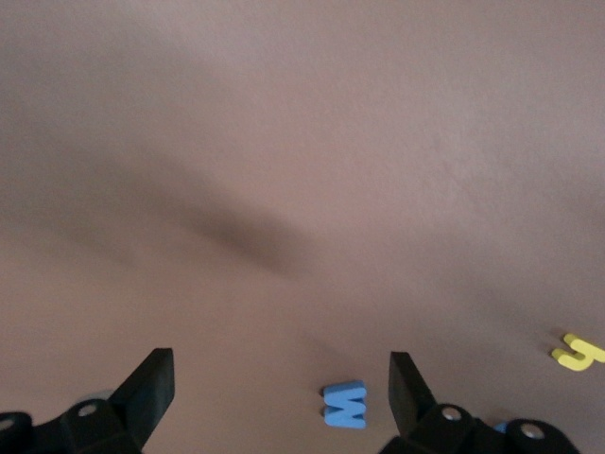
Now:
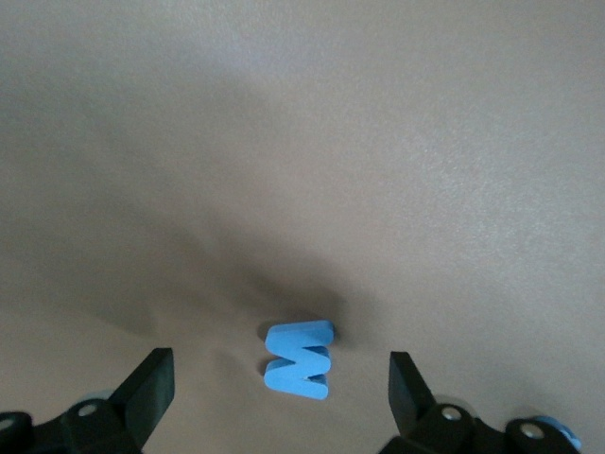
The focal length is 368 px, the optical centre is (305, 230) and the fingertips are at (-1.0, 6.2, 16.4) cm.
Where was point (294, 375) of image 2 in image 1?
[344, 416]
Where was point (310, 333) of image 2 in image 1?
[351, 391]
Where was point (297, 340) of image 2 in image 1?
[343, 396]
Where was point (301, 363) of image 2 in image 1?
[347, 409]
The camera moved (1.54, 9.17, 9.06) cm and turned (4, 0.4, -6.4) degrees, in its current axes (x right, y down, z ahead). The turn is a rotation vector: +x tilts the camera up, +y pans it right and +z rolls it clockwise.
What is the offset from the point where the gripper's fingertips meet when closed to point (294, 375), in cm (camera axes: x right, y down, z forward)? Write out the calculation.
Match in image 1: (344, 416)
Lens distortion: small
Corrected for the turn = (344, 416) rotated by (-4, -0.4, 6.4) degrees = (320, 453)
Shift in y = 453 - 375 = 78 px
Pixels from centre = 453 - 230 = 223 px
Depth = (focal length * move down - pixels from centre * move ahead) / shift = (368 * 9.17 - 223 * 9.06) / 78 = (3374.56 - 2020.38) / 78 = 1354.18 / 78 = 17.4 cm
Right of the camera = (x - centre x) * depth / focal length = (294 - 305) * 17.4 / 368 = -0.5 cm
Down from the camera = (y - centre y) * depth / focal length = (375 - 230) * 17.4 / 368 = 6.9 cm
Offset = (right, down, depth) - fingertips = (-0.5, 6.9, 17.4) - (-1.0, 6.2, 16.4) = (0.5, 0.7, 1.0) cm
Between the fingers? maybe
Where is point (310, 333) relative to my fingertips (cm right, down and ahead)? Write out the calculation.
Match in image 1: (351, 391)
Lens distortion: small
Corrected for the turn = (351, 391) rotated by (-4, -0.4, 6.4) degrees = (330, 427)
Shift in y = 427 - 333 = 94 px
Pixels from centre = 427 - 230 = 197 px
Depth = (focal length * move down - pixels from centre * move ahead) / shift = (368 * 9.17 - 197 * 9.06) / 94 = (3374.56 - 1784.82) / 94 = 1589.74 / 94 = 16.9 cm
Right of the camera = (x - centre x) * depth / focal length = (310 - 305) * 16.9 / 368 = 0.2 cm
Down from the camera = (y - centre y) * depth / focal length = (333 - 230) * 16.9 / 368 = 4.7 cm
Offset = (right, down, depth) - fingertips = (0.2, 4.7, 16.9) - (-1.0, 6.2, 16.4) = (1.2, -1.5, 0.5) cm
Between the fingers? maybe
